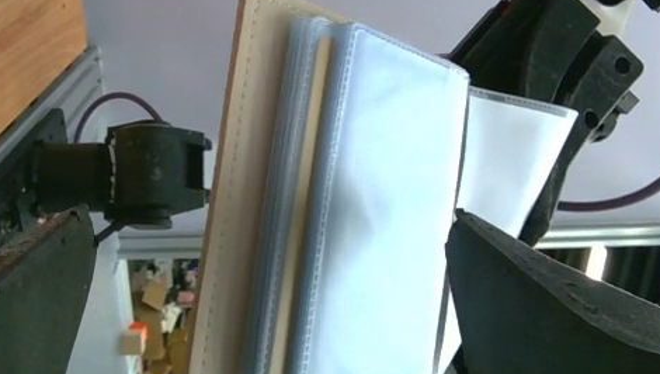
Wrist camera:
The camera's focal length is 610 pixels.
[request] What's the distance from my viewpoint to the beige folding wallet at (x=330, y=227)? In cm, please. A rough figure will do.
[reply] Somewhere near 15 cm.
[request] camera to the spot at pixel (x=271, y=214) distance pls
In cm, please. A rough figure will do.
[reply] Roughly 14 cm.
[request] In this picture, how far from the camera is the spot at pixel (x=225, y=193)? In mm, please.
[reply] About 141 mm.
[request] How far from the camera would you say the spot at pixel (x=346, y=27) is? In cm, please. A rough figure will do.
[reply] 15 cm, roughly.
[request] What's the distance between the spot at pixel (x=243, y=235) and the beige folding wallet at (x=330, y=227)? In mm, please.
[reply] Approximately 22 mm.
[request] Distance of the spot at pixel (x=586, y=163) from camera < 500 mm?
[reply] No.
